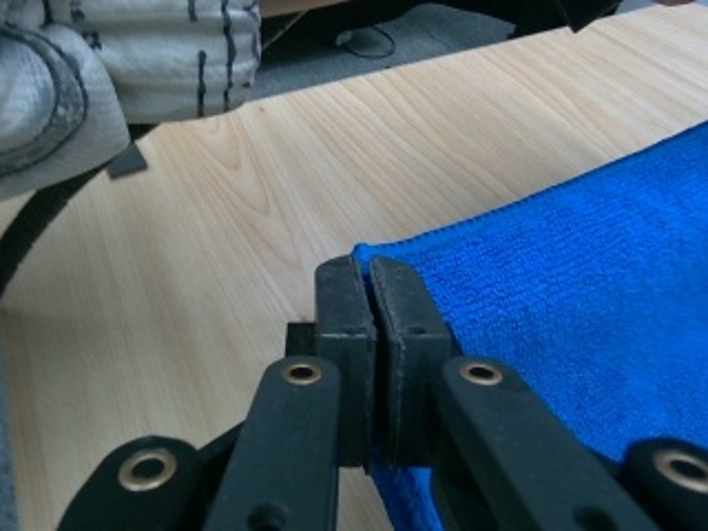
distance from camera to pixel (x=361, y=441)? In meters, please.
0.081 meters

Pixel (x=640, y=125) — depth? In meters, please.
0.326 meters

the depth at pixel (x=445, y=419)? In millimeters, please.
69 millimeters

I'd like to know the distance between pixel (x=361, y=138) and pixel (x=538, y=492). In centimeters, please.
26.4 centimeters

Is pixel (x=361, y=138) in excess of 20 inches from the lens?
no

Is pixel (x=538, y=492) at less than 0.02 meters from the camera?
no

